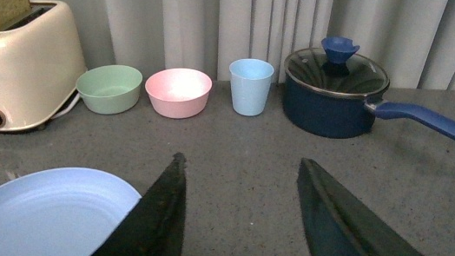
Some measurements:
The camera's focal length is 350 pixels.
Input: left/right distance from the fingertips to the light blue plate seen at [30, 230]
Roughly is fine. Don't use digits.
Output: two hundred nine millimetres to the left
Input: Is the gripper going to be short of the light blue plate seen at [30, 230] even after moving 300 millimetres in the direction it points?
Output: no
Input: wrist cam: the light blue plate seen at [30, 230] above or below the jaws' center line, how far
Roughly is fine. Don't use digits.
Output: two hundred fifty-nine millimetres down
